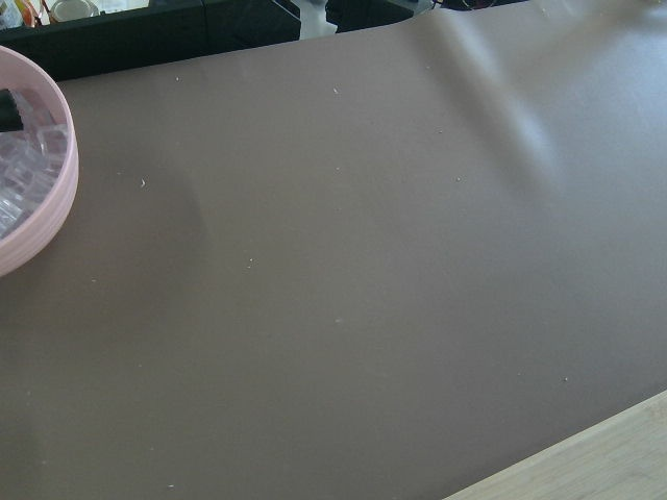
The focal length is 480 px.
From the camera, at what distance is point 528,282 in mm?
458

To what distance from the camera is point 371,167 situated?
18.90 inches

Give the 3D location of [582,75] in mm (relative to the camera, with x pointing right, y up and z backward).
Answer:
(295, 211, -575)

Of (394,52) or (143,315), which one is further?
(394,52)

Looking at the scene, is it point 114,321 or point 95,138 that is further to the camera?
point 95,138

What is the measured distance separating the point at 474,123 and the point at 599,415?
1.013 feet

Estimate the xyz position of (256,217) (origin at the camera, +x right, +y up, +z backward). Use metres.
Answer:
(-0.070, 0.032, -0.440)

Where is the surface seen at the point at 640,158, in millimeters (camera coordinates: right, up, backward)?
(342, 105, -540)

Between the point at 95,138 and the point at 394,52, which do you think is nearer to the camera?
the point at 95,138

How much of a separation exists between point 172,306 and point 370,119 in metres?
0.270

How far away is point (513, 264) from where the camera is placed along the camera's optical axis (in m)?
0.463

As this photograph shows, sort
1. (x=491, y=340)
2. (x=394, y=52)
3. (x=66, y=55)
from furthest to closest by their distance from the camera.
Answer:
(x=394, y=52) > (x=66, y=55) > (x=491, y=340)

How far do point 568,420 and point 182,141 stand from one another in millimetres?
426

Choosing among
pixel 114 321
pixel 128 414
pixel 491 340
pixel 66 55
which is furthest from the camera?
pixel 66 55

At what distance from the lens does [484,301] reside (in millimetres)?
444

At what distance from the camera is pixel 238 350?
39.3cm

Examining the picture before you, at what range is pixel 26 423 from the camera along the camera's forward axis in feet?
1.148

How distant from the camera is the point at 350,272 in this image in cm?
43.4

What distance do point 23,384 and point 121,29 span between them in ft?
1.080

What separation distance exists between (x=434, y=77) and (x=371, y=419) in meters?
0.369

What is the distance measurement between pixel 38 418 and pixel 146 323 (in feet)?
0.324

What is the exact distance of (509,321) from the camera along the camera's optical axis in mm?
440

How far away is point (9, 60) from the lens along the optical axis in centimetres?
35.9
